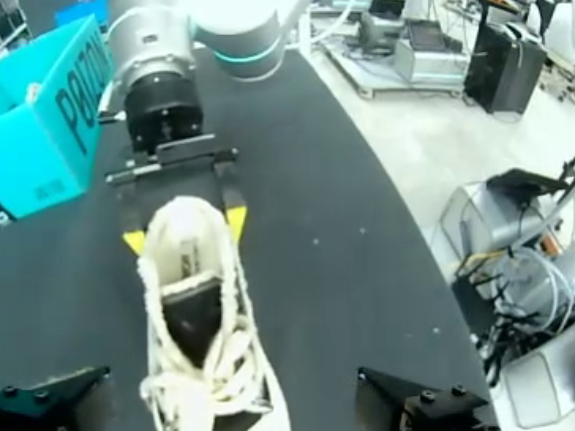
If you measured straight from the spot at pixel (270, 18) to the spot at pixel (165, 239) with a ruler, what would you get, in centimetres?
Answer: 29.1 centimetres
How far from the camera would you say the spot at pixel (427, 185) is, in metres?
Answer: 1.397 metres
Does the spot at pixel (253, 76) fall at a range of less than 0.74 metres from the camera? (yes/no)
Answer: yes
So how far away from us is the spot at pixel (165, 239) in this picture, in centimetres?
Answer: 29.6 centimetres
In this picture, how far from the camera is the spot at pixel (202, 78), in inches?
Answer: 22.1 inches
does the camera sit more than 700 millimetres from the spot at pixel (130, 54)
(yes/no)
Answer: no
